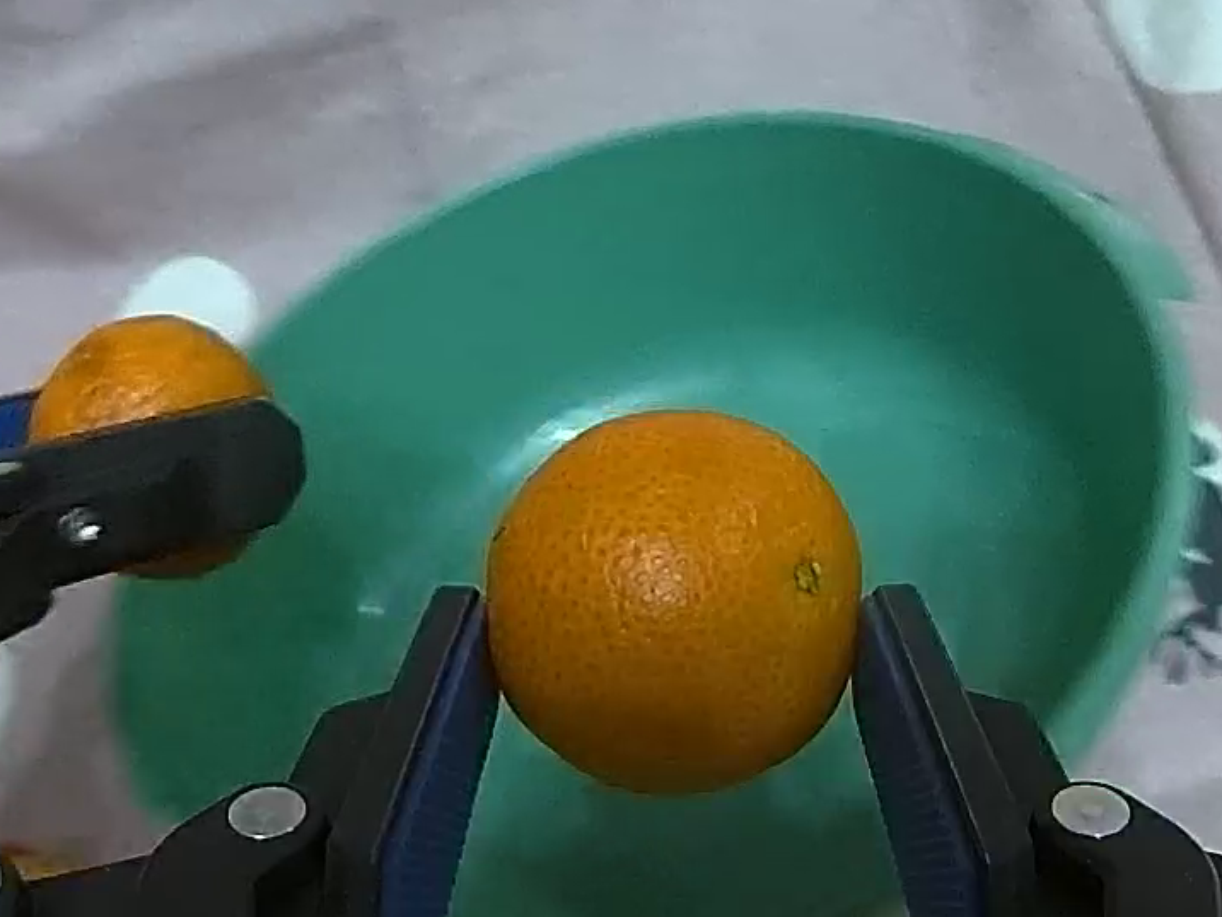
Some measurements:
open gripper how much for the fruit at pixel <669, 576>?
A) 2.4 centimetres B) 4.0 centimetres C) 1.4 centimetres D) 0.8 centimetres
B
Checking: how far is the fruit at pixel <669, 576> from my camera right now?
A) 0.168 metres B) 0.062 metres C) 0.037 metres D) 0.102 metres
D
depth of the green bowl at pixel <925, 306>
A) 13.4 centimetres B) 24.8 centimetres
B
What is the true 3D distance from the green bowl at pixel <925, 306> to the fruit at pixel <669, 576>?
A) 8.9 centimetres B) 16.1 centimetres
B
